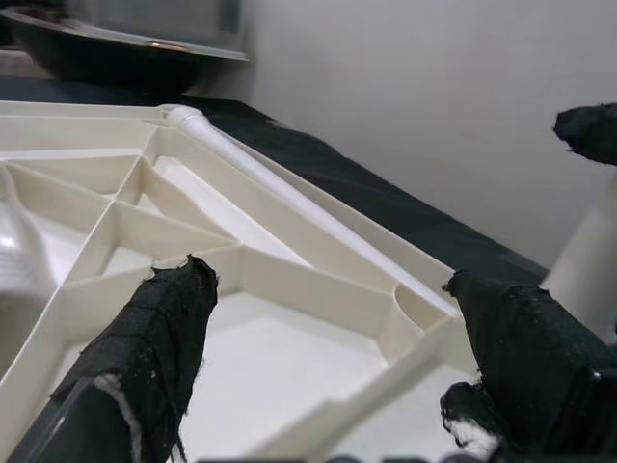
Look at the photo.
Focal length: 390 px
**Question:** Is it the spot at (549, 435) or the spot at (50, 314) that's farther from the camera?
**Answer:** Seen from the camera, of the spot at (549, 435) and the spot at (50, 314) the further one is the spot at (50, 314).

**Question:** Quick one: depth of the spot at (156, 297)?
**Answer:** The z-distance from the camera to the spot at (156, 297) is 0.077 m.

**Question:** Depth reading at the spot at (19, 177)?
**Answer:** Relative to the camera, the spot at (19, 177) sits at a depth of 0.264 m.

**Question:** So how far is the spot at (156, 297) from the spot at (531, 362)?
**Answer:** In the real scene, the spot at (156, 297) and the spot at (531, 362) are separated by 0.072 m, point to point.

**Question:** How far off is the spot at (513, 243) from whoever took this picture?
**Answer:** Measured from the camera, the spot at (513, 243) is 0.500 m away.

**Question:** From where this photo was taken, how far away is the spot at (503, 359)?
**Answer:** The z-distance from the camera to the spot at (503, 359) is 0.081 m.

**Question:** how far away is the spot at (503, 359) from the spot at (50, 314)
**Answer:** Going straight from the spot at (50, 314) to the spot at (503, 359) covers 0.180 m.

